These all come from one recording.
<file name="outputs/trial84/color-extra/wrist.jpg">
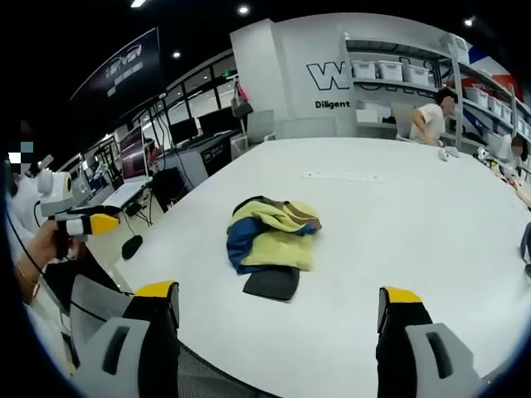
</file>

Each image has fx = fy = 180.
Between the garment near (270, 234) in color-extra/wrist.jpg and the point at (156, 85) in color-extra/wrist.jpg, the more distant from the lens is the point at (156, 85) in color-extra/wrist.jpg.
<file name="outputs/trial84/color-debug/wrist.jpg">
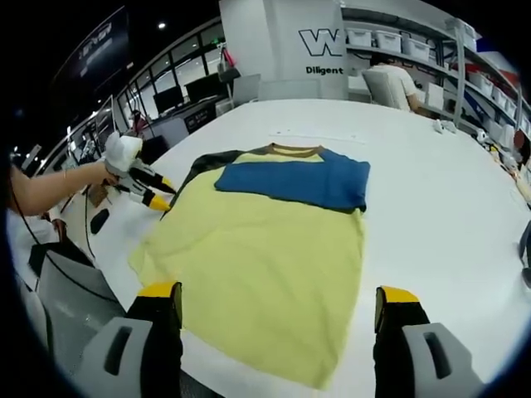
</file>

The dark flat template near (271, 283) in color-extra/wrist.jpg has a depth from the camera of 27.9 cm.
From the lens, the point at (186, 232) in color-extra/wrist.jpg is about 45.8 cm away.
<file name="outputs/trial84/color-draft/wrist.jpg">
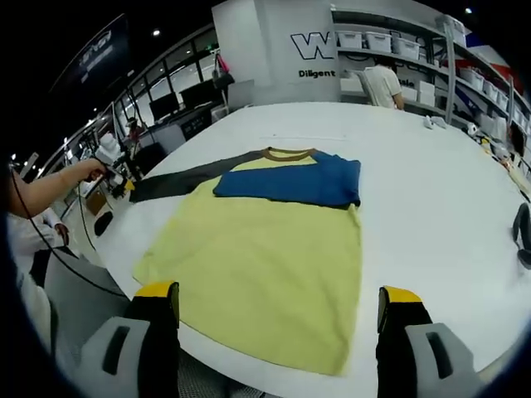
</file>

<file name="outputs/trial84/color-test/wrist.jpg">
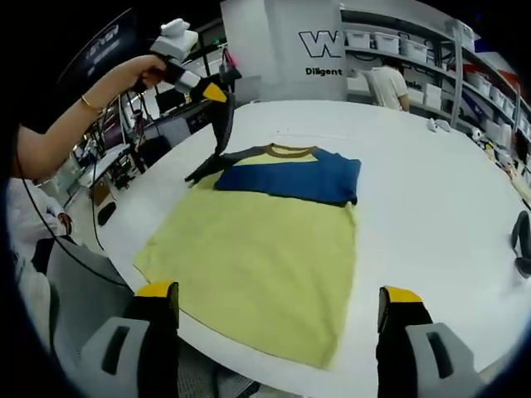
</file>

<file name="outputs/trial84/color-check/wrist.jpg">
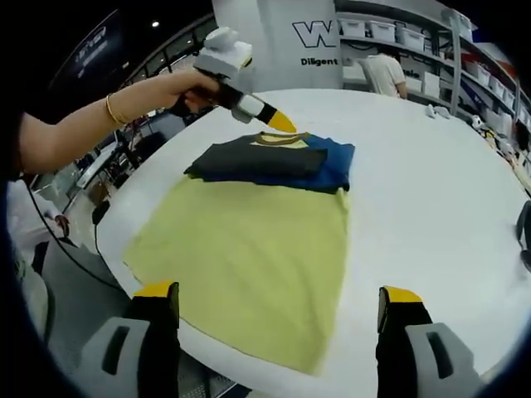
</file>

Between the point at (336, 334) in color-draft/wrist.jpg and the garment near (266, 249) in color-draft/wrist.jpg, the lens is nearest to the point at (336, 334) in color-draft/wrist.jpg.
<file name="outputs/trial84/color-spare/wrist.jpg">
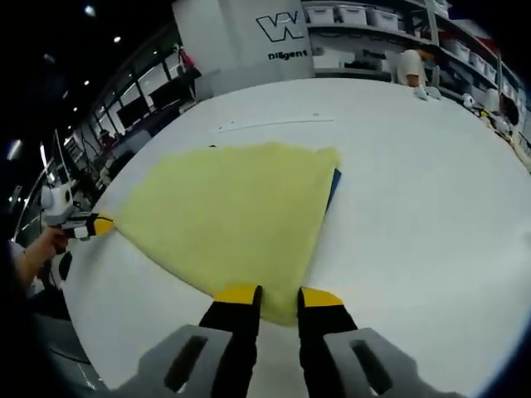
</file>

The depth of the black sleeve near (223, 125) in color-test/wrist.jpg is 27.2 cm.
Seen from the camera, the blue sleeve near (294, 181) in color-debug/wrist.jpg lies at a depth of 31.9 cm.
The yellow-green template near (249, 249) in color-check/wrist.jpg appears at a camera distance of 21.8 cm.
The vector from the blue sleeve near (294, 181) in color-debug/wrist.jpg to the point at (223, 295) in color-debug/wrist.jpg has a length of 22.7 cm.
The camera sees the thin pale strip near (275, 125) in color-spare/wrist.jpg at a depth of 33.6 cm.
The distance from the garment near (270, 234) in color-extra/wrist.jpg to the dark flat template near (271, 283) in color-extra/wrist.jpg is 10.3 cm.
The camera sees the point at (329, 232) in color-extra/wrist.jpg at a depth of 35.8 cm.
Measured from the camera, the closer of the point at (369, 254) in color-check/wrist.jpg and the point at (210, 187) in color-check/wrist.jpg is the point at (369, 254) in color-check/wrist.jpg.
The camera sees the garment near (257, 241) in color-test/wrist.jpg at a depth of 25.7 cm.
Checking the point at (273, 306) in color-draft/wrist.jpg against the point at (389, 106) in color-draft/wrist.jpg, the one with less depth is the point at (273, 306) in color-draft/wrist.jpg.
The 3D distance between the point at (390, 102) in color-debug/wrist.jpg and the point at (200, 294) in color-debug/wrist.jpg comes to 152.5 cm.
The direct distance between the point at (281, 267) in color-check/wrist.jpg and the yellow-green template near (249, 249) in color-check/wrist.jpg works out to 5.0 cm.
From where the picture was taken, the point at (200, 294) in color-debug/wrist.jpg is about 19.2 cm away.
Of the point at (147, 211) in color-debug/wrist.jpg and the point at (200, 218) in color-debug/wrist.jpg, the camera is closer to the point at (200, 218) in color-debug/wrist.jpg.
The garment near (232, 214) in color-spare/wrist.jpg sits 16.9 cm from the camera.
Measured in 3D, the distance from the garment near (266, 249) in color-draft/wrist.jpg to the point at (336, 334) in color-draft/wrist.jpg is 14.9 cm.
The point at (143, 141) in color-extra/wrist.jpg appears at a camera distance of 51.4 cm.
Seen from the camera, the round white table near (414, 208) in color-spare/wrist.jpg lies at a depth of 14.3 cm.
